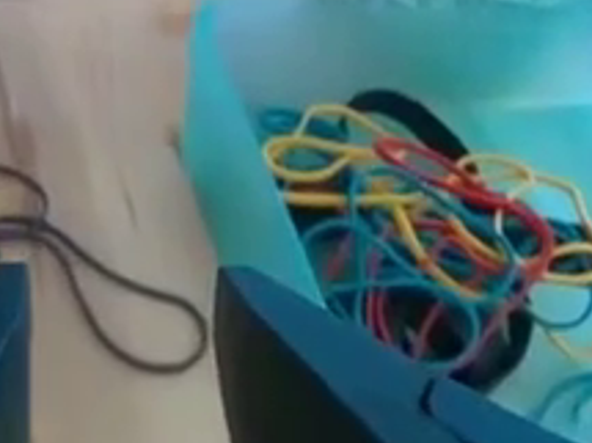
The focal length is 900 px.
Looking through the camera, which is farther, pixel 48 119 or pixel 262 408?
pixel 48 119

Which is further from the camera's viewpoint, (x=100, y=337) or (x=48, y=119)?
(x=48, y=119)

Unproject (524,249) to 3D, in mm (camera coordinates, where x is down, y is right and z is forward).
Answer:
(9, 77, 348)

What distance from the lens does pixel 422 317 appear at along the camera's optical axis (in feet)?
1.09

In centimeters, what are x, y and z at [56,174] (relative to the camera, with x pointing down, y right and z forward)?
(-1.8, -9.4, 34.7)

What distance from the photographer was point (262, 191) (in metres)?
0.29

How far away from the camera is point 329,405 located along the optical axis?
3.08 inches

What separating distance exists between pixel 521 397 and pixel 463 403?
11.24 inches

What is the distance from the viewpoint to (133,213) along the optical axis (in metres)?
0.35

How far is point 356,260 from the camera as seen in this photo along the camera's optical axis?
339 millimetres

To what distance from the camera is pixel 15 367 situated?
0.270ft

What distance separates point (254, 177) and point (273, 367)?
21.0cm

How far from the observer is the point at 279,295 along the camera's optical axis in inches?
3.88

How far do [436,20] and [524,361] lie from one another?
143mm

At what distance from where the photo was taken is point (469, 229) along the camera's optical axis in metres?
0.35

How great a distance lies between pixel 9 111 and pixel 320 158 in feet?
0.42

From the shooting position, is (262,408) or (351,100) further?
(351,100)

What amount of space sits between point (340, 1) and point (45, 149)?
13.1 cm

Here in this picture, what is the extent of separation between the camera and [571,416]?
354mm

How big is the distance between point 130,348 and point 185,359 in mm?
19

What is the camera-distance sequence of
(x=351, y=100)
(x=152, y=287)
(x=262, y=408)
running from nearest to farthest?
1. (x=262, y=408)
2. (x=152, y=287)
3. (x=351, y=100)

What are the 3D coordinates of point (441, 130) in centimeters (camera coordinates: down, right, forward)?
(-3.9, 5.9, 40.8)

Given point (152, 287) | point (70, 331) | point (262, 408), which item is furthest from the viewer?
point (152, 287)
